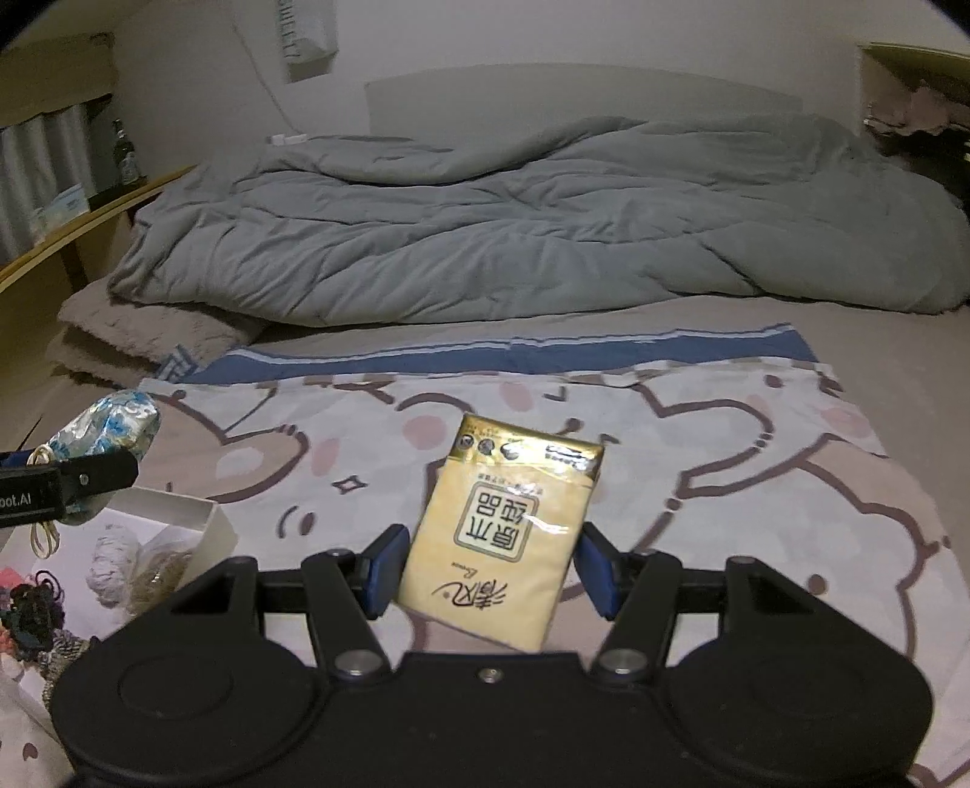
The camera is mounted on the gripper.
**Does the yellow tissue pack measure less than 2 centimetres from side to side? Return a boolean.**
False

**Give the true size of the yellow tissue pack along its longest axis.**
6.3 centimetres

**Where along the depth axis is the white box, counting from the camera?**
36.8 centimetres

